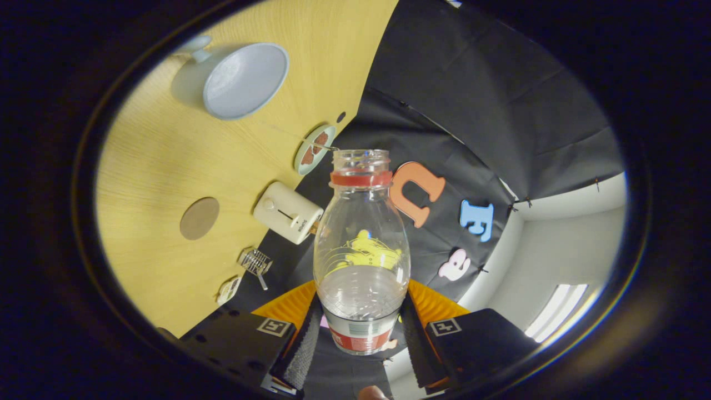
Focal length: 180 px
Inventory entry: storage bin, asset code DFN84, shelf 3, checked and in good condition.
Prompt: checking depth order, the cream toaster at [287, 213] or the surface at [434, 80] nearer the camera?
Response: The cream toaster at [287, 213] sits closer.

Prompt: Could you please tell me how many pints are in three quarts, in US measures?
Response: There are six US pints in three US quarts.

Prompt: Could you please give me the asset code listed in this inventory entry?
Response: DFN84

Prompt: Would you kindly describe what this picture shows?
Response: A fisheye view shows a gripper holding a clear plastic bottle, with a wooden table holding a toaster and other kitchen items on one side and black sheeting with colourful letters on the other.

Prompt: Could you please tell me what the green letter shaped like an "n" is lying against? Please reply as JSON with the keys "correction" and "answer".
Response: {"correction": "The letter shaped like an n is orange, not green.", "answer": "black sheeting"}

Prompt: Which object, the surface at [343, 304] or the surface at [397, 174], has more distance to the camera?
Response: The surface at [397, 174] is farther.

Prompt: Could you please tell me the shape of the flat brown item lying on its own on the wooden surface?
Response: Round, like a disc

